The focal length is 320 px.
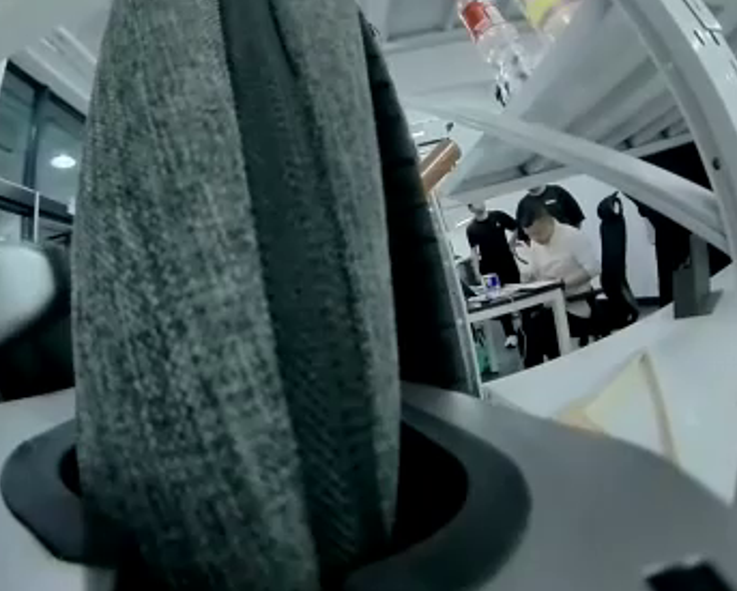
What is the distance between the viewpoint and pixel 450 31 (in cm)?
68.7

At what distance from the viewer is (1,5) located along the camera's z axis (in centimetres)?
39.6

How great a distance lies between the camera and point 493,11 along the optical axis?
13.98 inches

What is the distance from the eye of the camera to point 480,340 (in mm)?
3083

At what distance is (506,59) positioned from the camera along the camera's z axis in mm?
358
